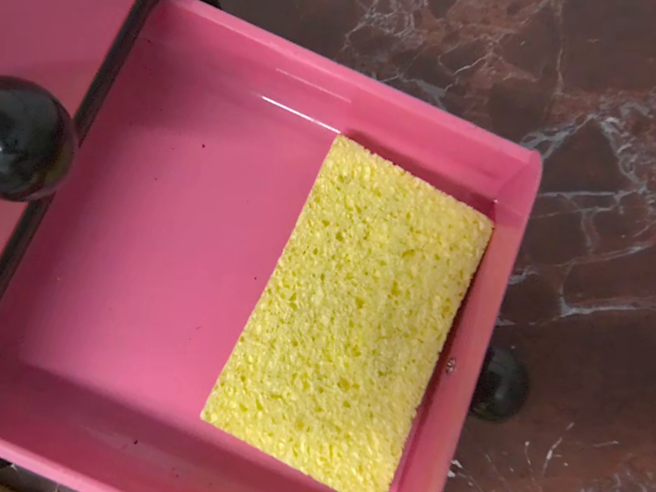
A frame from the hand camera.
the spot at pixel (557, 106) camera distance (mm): 271
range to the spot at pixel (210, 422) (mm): 199
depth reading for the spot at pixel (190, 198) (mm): 218
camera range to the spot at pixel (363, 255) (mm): 206
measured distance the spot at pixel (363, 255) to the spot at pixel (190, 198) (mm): 78
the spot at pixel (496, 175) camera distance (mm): 215
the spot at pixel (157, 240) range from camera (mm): 213
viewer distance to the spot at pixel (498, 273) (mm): 190
